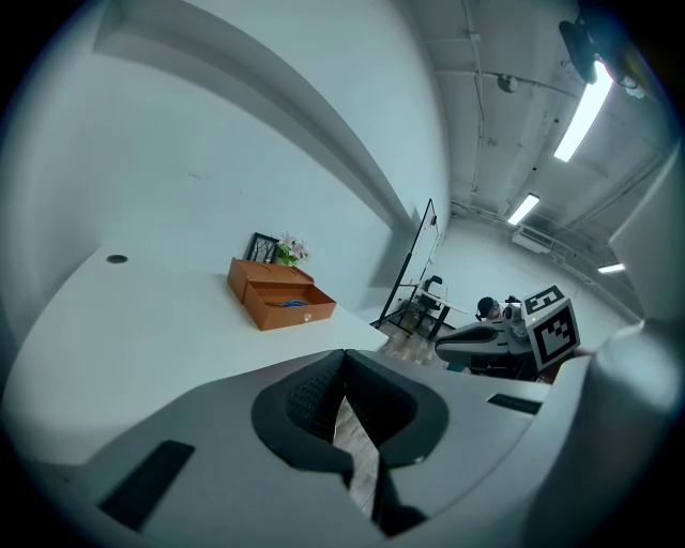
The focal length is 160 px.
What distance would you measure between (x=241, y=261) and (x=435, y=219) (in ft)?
7.118

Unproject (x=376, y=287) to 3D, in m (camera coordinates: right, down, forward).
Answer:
(0.403, 0.164, 2.058)

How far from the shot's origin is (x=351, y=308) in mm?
1738

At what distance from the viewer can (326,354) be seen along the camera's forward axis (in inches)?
3.85

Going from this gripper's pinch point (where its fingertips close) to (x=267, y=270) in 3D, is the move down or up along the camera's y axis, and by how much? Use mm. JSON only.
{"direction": "up", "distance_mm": 68}

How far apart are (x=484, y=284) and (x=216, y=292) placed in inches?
226.66

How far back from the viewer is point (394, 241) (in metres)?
1.964

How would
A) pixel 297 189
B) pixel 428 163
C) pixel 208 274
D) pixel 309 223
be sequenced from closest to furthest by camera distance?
pixel 208 274, pixel 297 189, pixel 309 223, pixel 428 163

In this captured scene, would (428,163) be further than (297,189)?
Yes

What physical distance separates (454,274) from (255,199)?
5369 millimetres

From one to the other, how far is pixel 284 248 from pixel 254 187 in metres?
0.289

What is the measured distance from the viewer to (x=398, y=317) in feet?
11.642

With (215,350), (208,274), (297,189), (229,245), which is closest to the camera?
(215,350)

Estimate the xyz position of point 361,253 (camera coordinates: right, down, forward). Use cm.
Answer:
(14.6, -19.6, 144.3)

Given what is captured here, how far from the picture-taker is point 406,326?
3.238 m

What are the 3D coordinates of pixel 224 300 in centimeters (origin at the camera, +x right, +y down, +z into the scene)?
(-32.2, 6.8, 37.0)

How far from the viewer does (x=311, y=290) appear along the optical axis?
22.45 inches

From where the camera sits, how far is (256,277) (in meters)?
0.418

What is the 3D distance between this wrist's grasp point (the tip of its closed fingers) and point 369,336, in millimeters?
424

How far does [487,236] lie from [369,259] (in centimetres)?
485.1

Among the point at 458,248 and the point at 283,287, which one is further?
the point at 458,248

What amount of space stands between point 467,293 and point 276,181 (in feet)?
17.844

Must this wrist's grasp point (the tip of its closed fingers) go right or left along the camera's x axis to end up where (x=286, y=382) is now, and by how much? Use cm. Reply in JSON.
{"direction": "left", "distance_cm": 3.5}

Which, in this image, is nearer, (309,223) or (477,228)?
(309,223)

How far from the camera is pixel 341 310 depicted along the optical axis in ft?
2.039

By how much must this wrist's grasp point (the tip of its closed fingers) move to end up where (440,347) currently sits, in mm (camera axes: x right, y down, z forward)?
(134, 55, 99)

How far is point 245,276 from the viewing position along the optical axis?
38.9 cm
